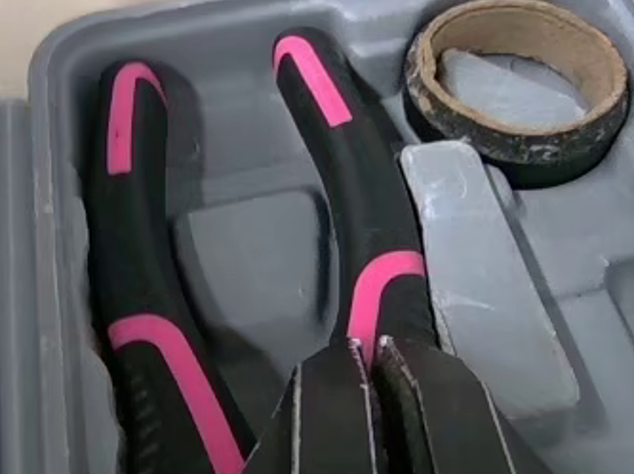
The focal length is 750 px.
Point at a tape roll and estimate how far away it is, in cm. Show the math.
Pixel: (518, 86)
Edges: (431, 21), (609, 144)
Size in pixels = √((609 − 431)² + (144 − 21)²) = 216 px
Physical size ≈ 3.8 cm
Depth = focal length × physical size ÷ size in pixels = 750 × 3.8 ÷ 216 = 13.2 cm
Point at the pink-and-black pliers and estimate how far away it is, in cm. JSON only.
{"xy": [149, 360], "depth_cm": 10.6}
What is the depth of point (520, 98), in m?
0.134
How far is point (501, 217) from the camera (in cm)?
11.8
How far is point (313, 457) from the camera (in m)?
0.068
